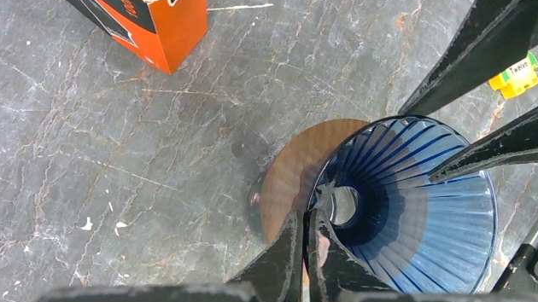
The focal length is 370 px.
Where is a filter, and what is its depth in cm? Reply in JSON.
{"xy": [415, 226], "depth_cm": 19.8}
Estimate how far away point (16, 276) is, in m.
0.287
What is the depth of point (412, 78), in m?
0.386
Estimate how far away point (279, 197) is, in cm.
19.6
